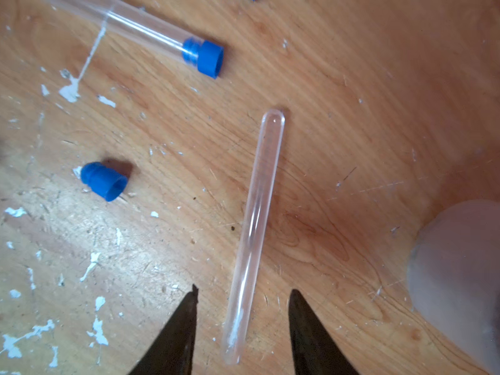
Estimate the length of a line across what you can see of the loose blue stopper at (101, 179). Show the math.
Physical size: about 1.5 cm
Edge pixels: (94, 191), (110, 168)
Size in pixels = sqrt((110 - 94)^2 + (191 - 168)^2) = 28 px
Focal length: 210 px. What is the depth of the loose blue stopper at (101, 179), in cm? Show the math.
Distance from the camera = focal length * physical size / size in pixels = 210 * 1.5 / 28 = 11.2 cm
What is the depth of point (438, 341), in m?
0.158
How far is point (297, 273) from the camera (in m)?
0.145
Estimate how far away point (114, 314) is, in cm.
14.0
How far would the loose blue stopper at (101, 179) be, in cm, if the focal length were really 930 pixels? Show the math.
Distance from the camera = focal length * physical size / size in pixels = 930 * 1.5 / 28 = 49.8 cm
